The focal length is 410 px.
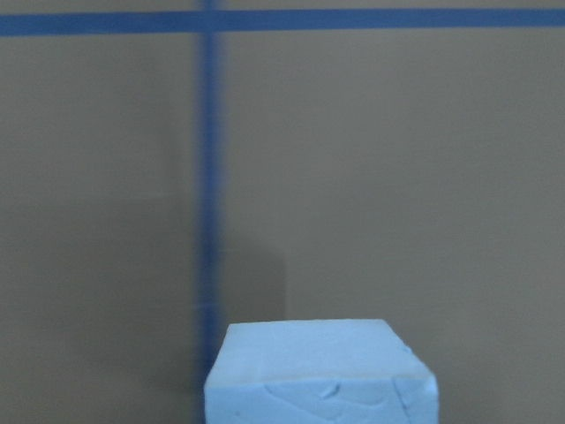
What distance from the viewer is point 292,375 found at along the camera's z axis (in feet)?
0.388

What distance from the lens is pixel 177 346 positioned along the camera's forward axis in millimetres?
206

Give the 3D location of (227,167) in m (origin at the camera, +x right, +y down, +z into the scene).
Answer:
(-0.028, -0.023, 0.206)

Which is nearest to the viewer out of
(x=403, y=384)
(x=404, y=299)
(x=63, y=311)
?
(x=403, y=384)

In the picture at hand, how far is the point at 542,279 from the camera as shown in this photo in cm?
24.5

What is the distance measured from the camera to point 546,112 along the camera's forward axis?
0.784ft

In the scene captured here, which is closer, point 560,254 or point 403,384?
point 403,384

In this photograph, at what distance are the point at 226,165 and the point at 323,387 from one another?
0.123 m

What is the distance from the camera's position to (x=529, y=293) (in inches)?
9.58

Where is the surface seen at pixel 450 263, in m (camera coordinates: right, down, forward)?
(0.095, 0.028, 0.232)

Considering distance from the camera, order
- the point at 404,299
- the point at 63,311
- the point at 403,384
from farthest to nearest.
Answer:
the point at 404,299, the point at 63,311, the point at 403,384

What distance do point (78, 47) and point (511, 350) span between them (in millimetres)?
286

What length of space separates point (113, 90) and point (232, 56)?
0.060 metres

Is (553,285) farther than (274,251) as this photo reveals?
Yes

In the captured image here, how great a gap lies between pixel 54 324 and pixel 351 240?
153mm

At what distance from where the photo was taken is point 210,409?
4.49 inches

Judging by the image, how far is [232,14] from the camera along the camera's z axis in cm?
20.3

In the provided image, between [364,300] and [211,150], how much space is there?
0.114 meters

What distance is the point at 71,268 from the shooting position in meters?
0.196

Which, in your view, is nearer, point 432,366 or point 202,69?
point 202,69

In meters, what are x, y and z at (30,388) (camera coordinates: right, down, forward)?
(-0.120, 0.083, 0.195)

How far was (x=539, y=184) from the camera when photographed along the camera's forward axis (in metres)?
0.241

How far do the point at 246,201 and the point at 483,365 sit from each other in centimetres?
16.9
